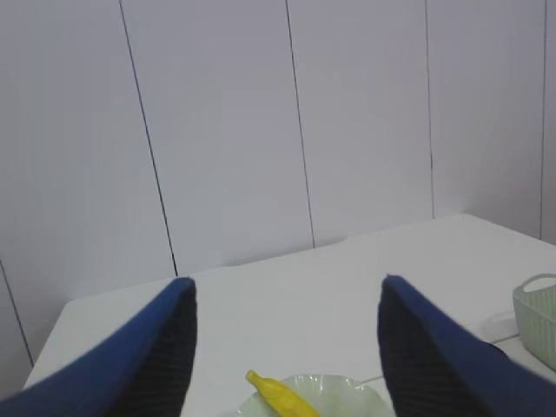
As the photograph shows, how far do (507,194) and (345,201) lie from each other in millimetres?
542

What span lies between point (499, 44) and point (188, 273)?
1.072 m

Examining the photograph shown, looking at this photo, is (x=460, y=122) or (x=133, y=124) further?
(x=460, y=122)

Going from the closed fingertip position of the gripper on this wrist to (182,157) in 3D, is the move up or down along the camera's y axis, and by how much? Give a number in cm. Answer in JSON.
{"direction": "up", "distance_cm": 12.3}

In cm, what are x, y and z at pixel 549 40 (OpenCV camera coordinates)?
(78.6, -44.6, 125.0)

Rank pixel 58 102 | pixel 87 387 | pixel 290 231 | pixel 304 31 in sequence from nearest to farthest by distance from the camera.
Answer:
pixel 87 387, pixel 58 102, pixel 304 31, pixel 290 231

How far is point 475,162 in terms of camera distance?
1286mm

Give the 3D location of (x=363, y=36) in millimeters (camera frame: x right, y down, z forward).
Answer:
(219, -407, 1113)

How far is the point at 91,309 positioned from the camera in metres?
1.021

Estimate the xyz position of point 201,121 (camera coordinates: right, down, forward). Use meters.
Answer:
(-0.191, -0.181, 1.063)

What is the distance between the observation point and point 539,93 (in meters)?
1.282

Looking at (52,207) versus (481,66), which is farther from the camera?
(481,66)

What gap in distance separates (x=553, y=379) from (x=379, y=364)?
0.245 metres

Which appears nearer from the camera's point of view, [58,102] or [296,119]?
[58,102]

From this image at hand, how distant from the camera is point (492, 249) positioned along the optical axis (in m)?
1.047

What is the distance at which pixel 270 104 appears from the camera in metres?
1.094

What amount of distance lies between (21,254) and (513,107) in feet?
4.562

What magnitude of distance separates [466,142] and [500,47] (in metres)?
0.278

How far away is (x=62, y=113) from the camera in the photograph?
987 mm

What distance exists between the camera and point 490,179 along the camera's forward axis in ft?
4.311

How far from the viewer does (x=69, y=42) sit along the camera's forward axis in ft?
3.135

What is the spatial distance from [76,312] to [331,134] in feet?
2.536

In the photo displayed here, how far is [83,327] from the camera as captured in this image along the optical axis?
944 millimetres

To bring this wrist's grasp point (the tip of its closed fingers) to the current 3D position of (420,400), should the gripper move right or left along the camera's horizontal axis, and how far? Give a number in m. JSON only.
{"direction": "right", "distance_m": 0.027}

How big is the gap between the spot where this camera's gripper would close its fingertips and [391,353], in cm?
3.0

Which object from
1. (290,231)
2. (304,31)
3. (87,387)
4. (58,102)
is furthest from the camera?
(290,231)

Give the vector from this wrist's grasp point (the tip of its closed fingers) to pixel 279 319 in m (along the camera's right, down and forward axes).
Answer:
(-0.001, 0.221, 0.743)
